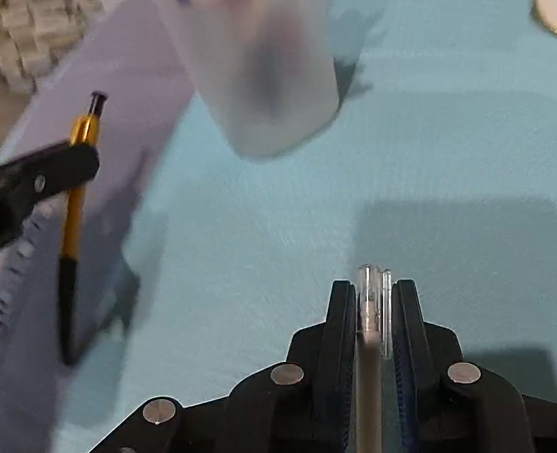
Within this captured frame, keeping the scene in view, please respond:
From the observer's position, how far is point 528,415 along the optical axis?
6.3cm

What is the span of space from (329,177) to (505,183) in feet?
0.269

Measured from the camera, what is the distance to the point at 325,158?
0.660 feet

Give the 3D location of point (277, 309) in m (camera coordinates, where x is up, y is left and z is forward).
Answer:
(-0.034, 0.001, 0.170)

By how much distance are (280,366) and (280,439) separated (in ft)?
0.062

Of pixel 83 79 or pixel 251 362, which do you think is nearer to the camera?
pixel 251 362

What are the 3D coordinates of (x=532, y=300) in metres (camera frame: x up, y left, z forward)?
(-0.031, -0.097, 0.140)

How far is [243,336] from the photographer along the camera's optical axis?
0.169 meters

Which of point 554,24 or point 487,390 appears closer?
point 487,390

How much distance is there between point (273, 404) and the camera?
7.4cm

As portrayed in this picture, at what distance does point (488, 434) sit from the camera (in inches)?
2.25

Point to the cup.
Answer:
(267,54)

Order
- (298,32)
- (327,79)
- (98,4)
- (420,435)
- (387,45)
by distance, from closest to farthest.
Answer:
(420,435) < (298,32) < (327,79) < (387,45) < (98,4)

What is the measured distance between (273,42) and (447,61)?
115 mm

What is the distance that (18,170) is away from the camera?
5.52 inches

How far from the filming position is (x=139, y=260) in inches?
7.95

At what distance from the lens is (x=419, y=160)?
186 mm

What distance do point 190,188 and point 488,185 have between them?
147 mm
